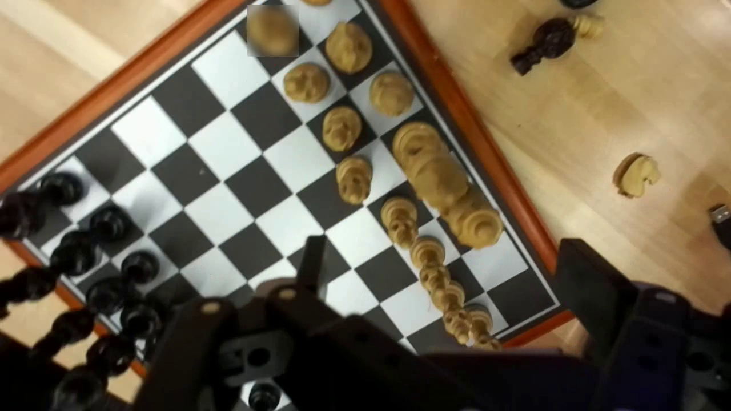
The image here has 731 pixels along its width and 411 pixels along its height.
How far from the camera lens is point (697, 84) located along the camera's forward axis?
0.319m

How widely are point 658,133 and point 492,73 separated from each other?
0.142m

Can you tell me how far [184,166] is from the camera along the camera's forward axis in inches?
12.53

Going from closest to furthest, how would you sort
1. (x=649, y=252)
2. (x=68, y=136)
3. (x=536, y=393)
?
(x=536, y=393)
(x=68, y=136)
(x=649, y=252)

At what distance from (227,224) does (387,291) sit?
14.1cm

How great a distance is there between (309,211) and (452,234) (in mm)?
115

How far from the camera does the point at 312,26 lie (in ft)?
0.946

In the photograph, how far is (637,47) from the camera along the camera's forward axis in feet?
1.022

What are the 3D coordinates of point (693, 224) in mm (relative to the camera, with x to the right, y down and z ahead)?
(276, 16, 354)

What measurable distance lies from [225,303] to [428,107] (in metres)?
0.233

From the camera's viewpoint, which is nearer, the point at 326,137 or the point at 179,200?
the point at 326,137

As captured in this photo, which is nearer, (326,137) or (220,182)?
(326,137)

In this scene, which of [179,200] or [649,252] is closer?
[179,200]

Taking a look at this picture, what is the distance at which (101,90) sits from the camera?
0.306 metres

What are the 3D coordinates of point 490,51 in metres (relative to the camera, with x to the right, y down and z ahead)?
(0.093, -0.115, 0.312)

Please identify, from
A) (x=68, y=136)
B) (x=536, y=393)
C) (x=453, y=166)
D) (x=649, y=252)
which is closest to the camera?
(x=536, y=393)

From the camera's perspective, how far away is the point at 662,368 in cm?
8.2

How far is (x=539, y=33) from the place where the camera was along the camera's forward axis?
0.296m

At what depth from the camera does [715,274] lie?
0.368 m

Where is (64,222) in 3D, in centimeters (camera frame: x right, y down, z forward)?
(-24.0, 1.4, 33.3)

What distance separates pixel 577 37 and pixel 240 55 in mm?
244

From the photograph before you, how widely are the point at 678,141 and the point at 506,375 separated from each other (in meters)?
0.340

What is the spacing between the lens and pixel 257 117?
307mm
